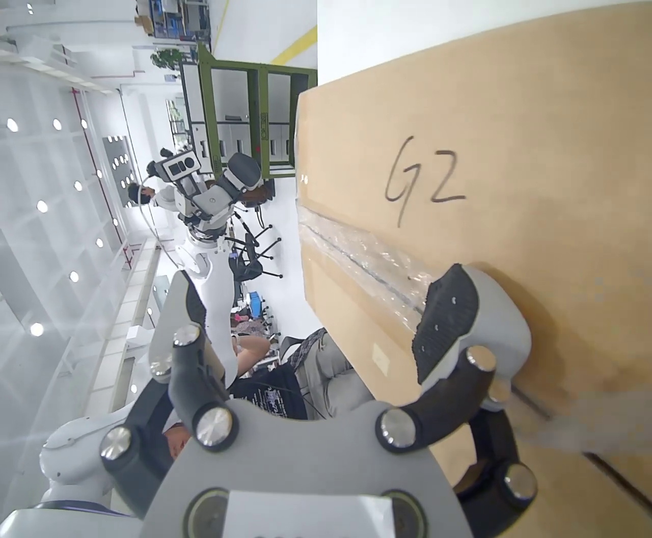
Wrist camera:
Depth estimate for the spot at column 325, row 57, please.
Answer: Approx. 45.0 cm.
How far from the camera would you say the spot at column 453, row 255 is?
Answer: Approx. 10.0 cm.
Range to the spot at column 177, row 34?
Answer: Approx. 436.4 cm.
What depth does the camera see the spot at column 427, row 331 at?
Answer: Approx. 8.6 cm.
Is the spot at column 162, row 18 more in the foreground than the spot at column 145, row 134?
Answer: Yes.
